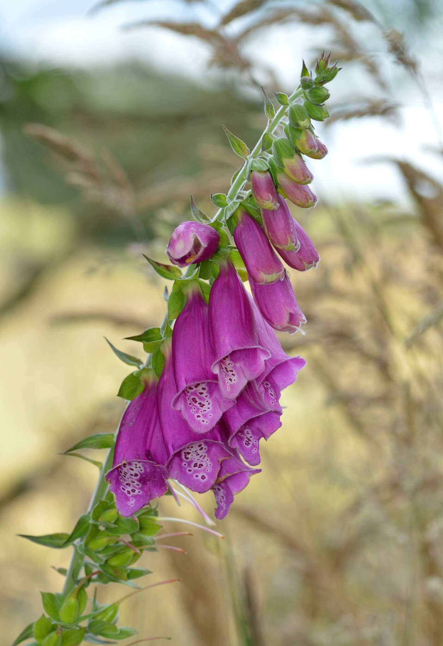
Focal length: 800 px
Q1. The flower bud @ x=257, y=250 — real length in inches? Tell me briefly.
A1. It's about 1.0 inches long.

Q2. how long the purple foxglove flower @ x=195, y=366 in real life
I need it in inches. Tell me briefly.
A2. Roughly 1.9 inches.

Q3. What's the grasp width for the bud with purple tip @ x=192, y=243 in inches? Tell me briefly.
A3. I'd put it at 0.5 inches.

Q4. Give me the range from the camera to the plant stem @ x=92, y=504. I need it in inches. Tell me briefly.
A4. Somewhere near 10.4 inches.

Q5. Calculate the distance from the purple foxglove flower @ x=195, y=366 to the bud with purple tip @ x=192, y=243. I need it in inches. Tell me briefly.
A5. 1.6 inches or so.

